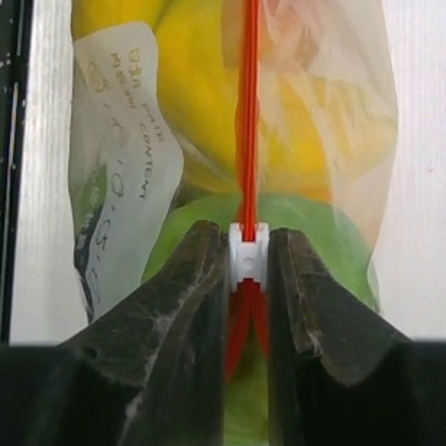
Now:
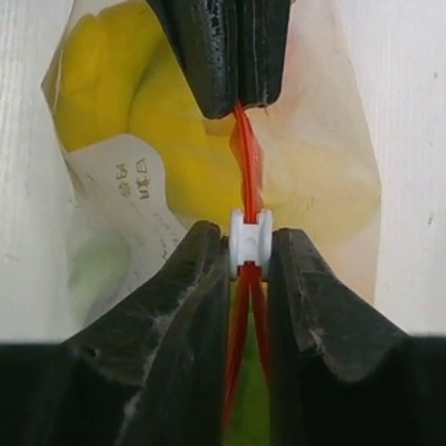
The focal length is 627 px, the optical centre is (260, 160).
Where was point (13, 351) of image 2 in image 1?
on the gripper
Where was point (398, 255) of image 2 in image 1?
out of view
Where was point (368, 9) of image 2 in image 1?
out of view
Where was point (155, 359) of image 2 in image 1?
on the gripper
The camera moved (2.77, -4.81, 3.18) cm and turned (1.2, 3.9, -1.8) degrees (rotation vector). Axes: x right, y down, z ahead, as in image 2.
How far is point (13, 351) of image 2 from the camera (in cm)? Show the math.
In image 1: it moves with the camera, so can't triangulate
Estimated depth: about 3.3 cm
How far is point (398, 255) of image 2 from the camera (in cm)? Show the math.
In image 1: out of view, so can't triangulate
Estimated depth: about 38.2 cm
